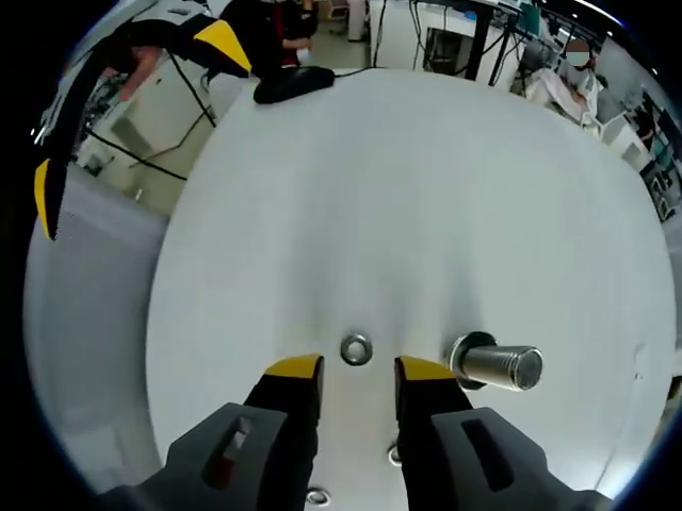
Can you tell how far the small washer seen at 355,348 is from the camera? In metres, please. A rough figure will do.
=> About 0.13 meters.
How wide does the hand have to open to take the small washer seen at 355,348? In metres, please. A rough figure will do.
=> Probably around 0.02 meters.
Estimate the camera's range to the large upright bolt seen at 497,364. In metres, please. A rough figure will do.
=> 0.07 meters or so.
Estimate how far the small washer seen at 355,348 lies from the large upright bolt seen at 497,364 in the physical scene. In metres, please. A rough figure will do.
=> Looks like 0.08 meters.
